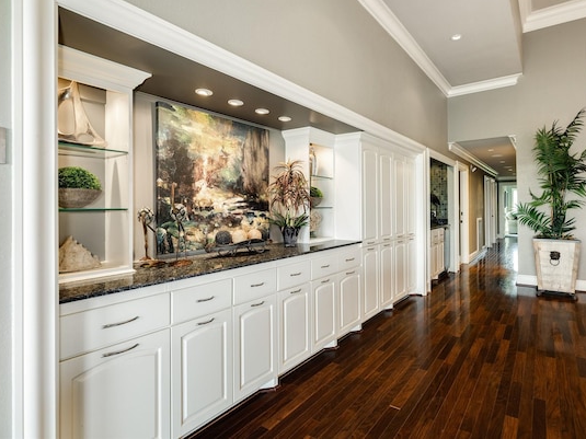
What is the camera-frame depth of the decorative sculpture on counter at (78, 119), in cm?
174.6
